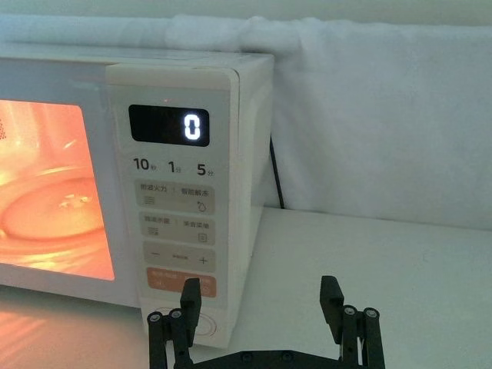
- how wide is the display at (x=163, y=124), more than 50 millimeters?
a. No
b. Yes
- a
